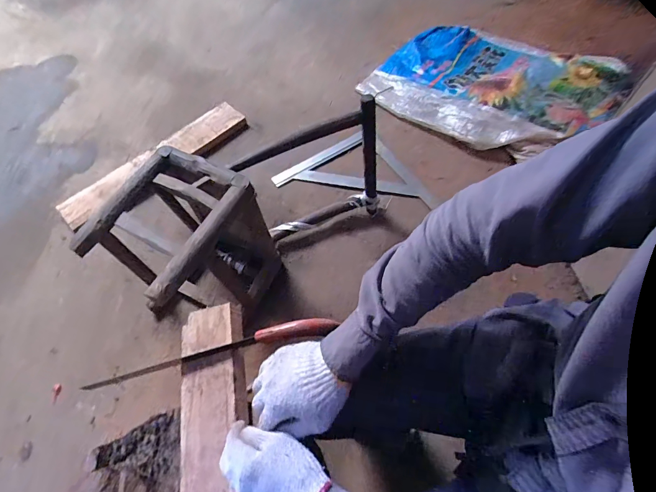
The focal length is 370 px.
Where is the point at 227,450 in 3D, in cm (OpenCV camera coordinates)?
(-12.4, 25.3, 45.9)

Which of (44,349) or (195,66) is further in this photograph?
(195,66)

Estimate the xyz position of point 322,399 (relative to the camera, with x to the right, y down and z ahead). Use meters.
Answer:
(-0.006, 0.184, 0.447)

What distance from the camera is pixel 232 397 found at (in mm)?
580

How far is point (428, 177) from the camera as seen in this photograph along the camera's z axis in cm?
125.5

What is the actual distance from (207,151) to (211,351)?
89.5 cm

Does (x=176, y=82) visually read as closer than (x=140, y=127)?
No

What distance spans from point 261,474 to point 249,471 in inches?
0.59

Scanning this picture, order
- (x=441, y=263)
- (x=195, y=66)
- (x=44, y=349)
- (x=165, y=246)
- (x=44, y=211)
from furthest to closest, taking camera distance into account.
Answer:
(x=195, y=66) → (x=44, y=211) → (x=44, y=349) → (x=165, y=246) → (x=441, y=263)

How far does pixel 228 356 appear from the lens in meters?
0.619

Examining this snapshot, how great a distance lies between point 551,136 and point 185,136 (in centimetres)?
123.4

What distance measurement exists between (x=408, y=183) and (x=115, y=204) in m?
0.870

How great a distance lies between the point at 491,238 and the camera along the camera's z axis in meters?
0.362

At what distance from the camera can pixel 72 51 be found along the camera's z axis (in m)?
1.568

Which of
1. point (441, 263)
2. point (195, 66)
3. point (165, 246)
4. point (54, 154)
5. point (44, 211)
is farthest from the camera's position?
point (195, 66)

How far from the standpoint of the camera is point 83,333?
0.959 meters

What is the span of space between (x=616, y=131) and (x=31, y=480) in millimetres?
1217

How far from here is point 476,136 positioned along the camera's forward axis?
1240 mm

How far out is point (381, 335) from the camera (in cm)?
44.2

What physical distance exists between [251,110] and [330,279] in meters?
0.914

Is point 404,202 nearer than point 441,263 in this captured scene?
No

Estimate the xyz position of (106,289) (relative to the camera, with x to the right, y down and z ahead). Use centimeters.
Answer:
(-59.2, 11.7, 99.3)

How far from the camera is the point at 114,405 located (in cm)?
91.2
